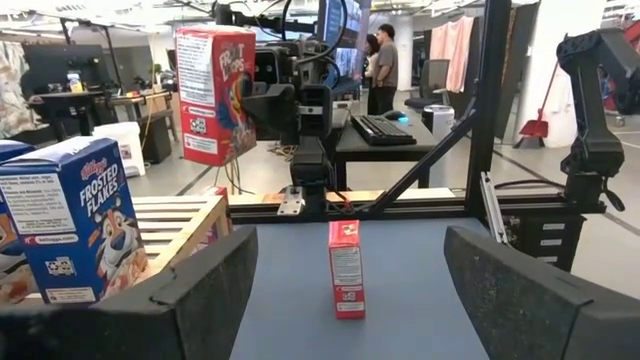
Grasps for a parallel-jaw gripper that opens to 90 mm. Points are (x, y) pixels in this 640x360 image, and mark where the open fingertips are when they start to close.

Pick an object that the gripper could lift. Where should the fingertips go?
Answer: [[322, 252], [366, 251]]

